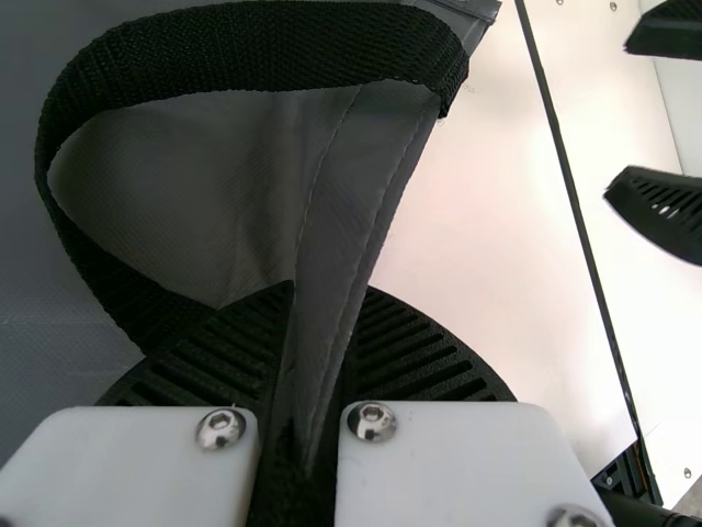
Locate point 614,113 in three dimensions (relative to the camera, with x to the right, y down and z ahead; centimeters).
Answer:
(37.4, -20.3, 60.0)

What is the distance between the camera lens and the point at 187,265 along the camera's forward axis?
22.7 cm

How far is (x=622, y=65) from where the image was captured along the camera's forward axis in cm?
62.8

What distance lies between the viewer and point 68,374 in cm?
20.8

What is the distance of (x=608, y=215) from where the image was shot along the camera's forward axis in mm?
556

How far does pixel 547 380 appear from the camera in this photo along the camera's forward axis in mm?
461

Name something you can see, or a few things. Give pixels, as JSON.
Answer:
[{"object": "black handle", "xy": [251, 45]}]

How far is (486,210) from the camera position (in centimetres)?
44.5

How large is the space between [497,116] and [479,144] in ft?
0.160

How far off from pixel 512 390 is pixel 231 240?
335mm

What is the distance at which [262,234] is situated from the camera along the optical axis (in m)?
0.245

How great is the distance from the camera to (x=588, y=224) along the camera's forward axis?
0.532 metres

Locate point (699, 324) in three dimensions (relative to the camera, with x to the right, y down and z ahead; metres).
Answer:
(0.533, 0.104, 0.649)

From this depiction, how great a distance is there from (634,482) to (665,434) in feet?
0.305

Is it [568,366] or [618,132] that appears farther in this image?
[618,132]

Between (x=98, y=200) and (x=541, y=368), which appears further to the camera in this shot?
(x=541, y=368)

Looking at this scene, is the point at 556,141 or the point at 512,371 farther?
the point at 556,141

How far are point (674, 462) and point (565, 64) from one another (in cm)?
55.3
